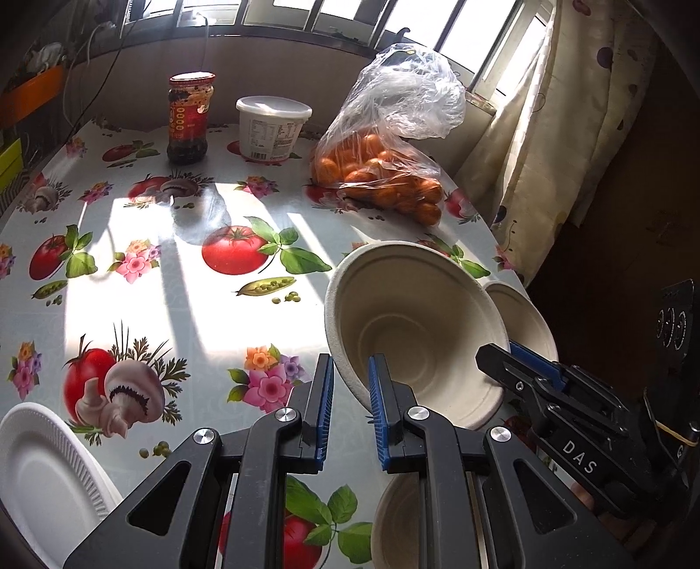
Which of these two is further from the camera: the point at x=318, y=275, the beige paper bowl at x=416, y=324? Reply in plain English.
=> Of the point at x=318, y=275 and the beige paper bowl at x=416, y=324, the one with the larger depth is the point at x=318, y=275.
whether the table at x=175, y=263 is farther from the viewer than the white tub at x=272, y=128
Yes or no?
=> no
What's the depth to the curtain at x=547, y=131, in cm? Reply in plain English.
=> Relative to the camera, the curtain at x=547, y=131 sits at a depth of 34.2 cm.
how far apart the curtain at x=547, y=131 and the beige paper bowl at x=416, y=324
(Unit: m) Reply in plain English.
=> The Euclidean distance from the curtain at x=547, y=131 to the beige paper bowl at x=416, y=324 measures 0.495 m.
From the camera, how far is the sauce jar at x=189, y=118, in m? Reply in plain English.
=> In camera coordinates, the sauce jar at x=189, y=118 has a depth of 0.257 m.
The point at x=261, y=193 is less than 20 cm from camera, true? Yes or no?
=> no
